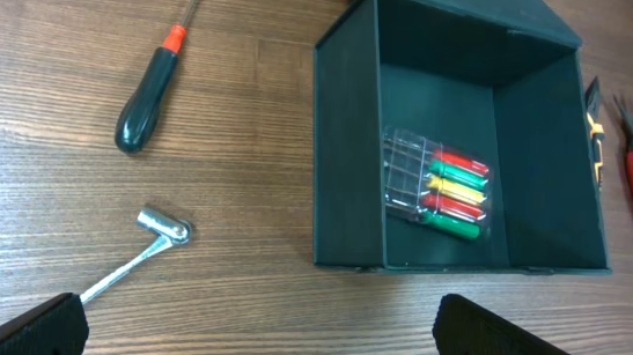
Viewed through the wrist-mounted camera, the screwdriver at (140, 113) is displaced vertically from the gripper's boresight by 0.2 in up.
Relative to the end effector, the screwdriver at (140, 113) falls on the left.
Relative to the camera, the screwdriver at (140, 113) sits at a depth of 9.3 in.
